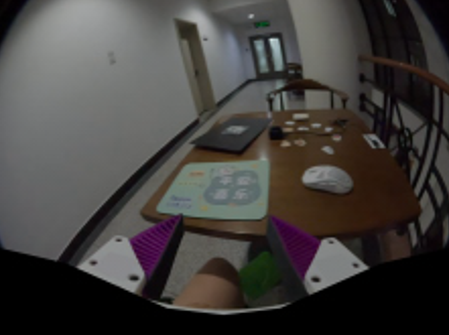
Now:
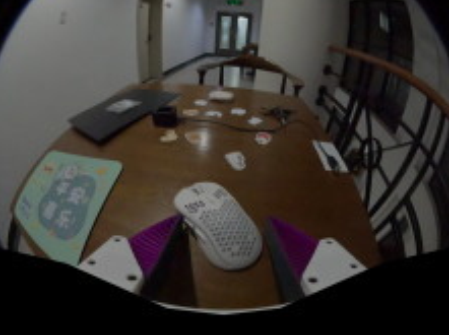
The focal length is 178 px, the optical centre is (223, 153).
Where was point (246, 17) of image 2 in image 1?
[276, 37]
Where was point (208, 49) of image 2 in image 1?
[250, 75]
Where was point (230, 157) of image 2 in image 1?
[324, 149]
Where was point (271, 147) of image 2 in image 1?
[343, 141]
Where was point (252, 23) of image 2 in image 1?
[284, 42]
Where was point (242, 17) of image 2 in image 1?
[273, 38]
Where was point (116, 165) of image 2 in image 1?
[265, 161]
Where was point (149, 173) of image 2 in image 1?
[287, 162]
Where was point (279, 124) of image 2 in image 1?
[342, 128]
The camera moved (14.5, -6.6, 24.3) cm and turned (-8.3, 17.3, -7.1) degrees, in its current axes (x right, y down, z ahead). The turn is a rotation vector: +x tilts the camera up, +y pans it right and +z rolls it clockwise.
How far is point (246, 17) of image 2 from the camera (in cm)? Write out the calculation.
In image 1: (276, 37)
Lens distortion: too large to triangulate
Estimated depth ≈ 507.5 cm
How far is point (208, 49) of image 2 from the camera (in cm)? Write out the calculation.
In image 1: (250, 75)
Lens distortion: too large to triangulate
Estimated depth ≈ 613.7 cm
